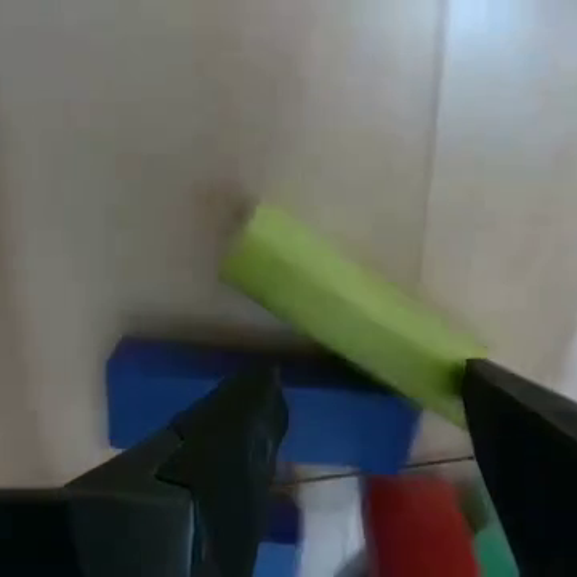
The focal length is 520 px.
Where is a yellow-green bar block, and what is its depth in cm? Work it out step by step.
Pixel: (345, 321)
Edge pixels: (237, 234), (461, 384)
Size in pixels = sqrt((461 - 237)^2 + (384 - 234)^2) = 270 px
Real size: about 5.6 cm
Depth = focal length * real size / size in pixels = 520 * 5.6 / 270 = 10.8 cm
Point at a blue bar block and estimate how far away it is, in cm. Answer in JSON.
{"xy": [347, 425], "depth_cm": 12.7}
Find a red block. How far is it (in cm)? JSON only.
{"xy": [417, 521], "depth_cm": 13.7}
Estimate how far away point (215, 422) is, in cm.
7.5
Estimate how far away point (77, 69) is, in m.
0.10
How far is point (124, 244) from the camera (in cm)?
12.0
